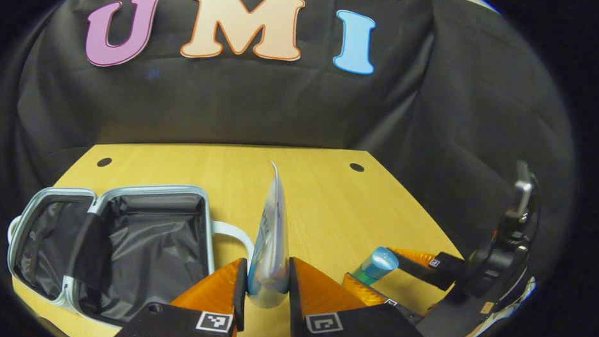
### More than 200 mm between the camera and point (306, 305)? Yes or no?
no

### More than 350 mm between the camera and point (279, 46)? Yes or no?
yes

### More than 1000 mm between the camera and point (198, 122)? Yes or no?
no

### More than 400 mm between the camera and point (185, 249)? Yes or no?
no

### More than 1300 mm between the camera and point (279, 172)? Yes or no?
no

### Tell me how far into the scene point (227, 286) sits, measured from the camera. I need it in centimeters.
roughly 8.9 cm

